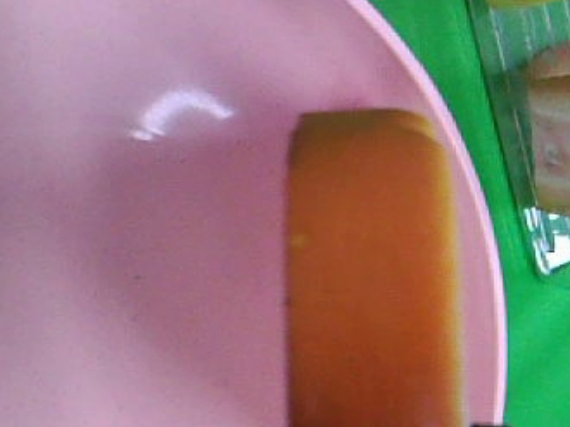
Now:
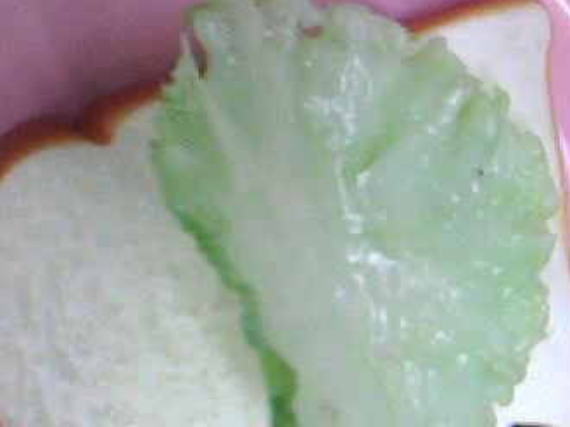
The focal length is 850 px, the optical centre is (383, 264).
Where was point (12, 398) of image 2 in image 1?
out of view
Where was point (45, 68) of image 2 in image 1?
out of view
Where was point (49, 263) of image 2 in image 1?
out of view
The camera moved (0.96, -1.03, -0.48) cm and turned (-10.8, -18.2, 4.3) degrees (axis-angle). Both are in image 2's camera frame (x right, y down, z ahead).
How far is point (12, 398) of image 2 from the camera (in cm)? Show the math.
Same point in image 1: out of view, so can't triangulate
Estimated depth ≈ 16.2 cm
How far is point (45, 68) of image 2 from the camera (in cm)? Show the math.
Same point in image 1: out of view, so can't triangulate
Estimated depth ≈ 16.5 cm
